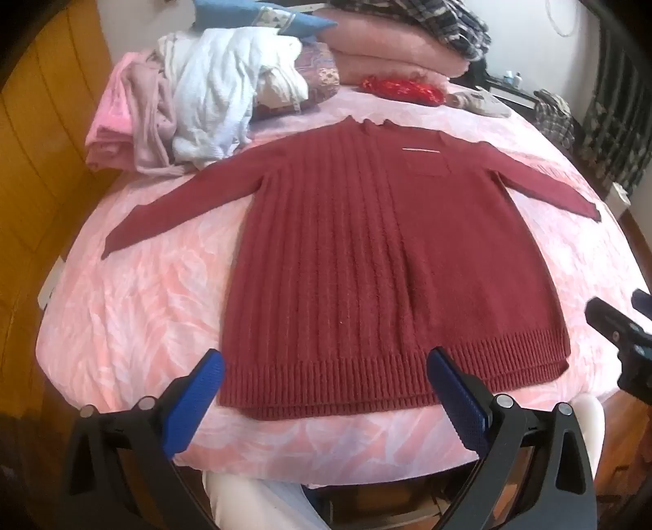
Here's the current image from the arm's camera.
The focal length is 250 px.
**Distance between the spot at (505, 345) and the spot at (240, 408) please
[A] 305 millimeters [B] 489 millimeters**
[A]

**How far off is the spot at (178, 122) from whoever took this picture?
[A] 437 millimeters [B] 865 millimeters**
[A]

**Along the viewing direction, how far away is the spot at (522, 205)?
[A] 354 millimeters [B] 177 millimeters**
[A]

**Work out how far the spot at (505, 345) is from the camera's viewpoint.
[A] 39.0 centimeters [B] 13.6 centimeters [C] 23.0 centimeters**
[C]

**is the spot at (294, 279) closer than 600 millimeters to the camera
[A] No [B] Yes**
[B]

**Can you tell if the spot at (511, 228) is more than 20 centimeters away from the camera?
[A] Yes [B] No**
[A]

